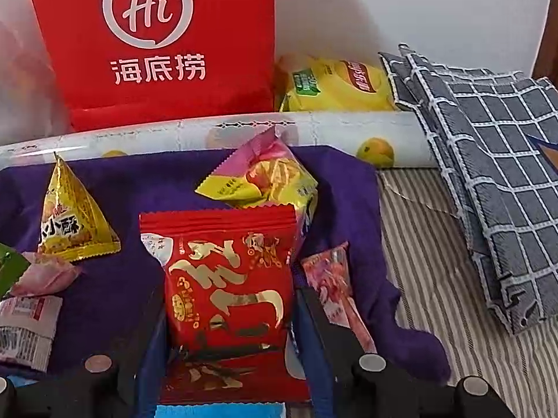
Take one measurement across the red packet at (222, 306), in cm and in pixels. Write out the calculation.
Actual span ≈ 3.8 cm
Edges: (166, 311), (292, 302)
Span in pixels = √((292 − 166)² + (311 − 302)²) = 126 px
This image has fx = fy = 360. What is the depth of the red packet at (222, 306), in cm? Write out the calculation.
Distance from the camera = focal length × actual span ÷ span in pixels = 360 × 3.8 ÷ 126 = 10.9 cm
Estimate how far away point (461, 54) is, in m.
0.409
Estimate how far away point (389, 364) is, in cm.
7.4
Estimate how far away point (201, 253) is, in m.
0.110
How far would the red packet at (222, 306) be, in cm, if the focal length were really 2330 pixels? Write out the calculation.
Distance from the camera = focal length × actual span ÷ span in pixels = 2330 × 3.8 ÷ 126 = 70.3 cm
